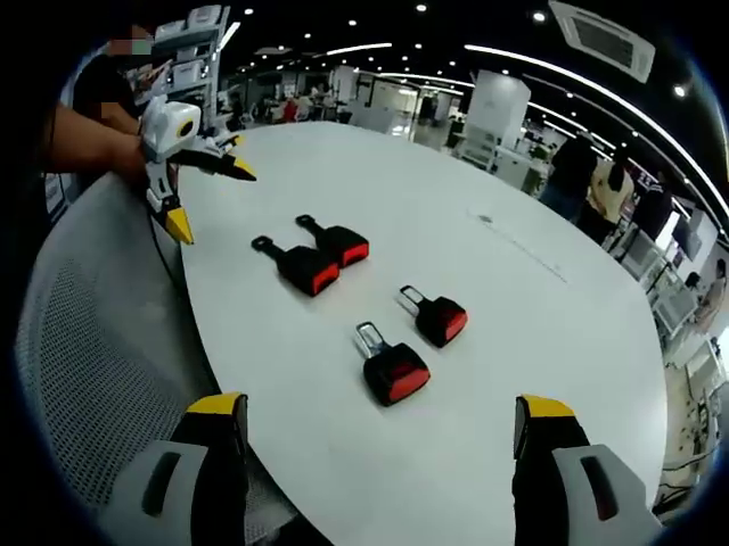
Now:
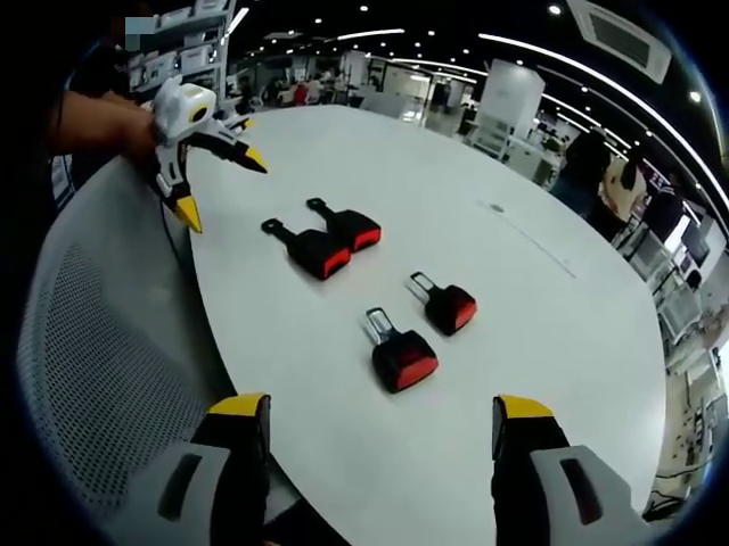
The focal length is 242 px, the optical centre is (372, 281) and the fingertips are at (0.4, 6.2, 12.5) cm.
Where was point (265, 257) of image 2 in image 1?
[256, 274]
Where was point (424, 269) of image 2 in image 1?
[413, 282]
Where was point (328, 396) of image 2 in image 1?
[320, 410]
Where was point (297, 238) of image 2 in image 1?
[287, 254]
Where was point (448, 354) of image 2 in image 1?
[440, 365]
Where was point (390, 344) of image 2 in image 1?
[381, 358]
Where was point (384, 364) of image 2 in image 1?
[375, 378]
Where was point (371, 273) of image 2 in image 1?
[361, 288]
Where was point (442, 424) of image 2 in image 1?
[438, 435]
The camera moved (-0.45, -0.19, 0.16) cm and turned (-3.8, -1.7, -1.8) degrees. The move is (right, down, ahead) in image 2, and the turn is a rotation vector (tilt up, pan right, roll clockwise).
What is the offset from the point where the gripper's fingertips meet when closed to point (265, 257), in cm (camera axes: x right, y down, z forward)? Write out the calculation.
Same point in image 1: (256, 274)
Lens distortion: small
Without the rotation = (256, 274) rotated by (3.8, 1.7, 1.8) degrees = (265, 255)
Parallax in y = 255 − 257 = -2 px, too small to triangulate
Depth by eye ≈ 30.7 cm
Right of the camera ≈ -14.6 cm
Down from the camera ≈ -3.2 cm
From the fingertips = (right, down, depth) − fingertips = (-14.6, -3.2, 30.7) − (0.4, 6.2, 12.5) = (-15.0, -9.4, 18.2) cm
Between the fingers? no
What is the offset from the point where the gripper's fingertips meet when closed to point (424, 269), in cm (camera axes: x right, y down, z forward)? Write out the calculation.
Same point in image 1: (413, 282)
Lens distortion: small
Without the rotation = (413, 282) rotated by (3.8, 1.7, 1.8) degrees = (421, 267)
Parallax in x = 421 − 424 = -3 px, too small to triangulate
Depth by eye ≈ 33.8 cm
Right of the camera = (x − centre x) × depth / focal length = (424 − 372) × 33.8 / 242 = 7.3 cm
Down from the camera = (y − centre y) × depth / focal length = (269 − 281) × 33.8 / 242 = -1.7 cm
From the fingertips = (right, down, depth) − fingertips = (7.3, -1.7, 33.8) − (0.4, 6.2, 12.5) = (6.9, -7.9, 21.3) cm
Between the fingers? no
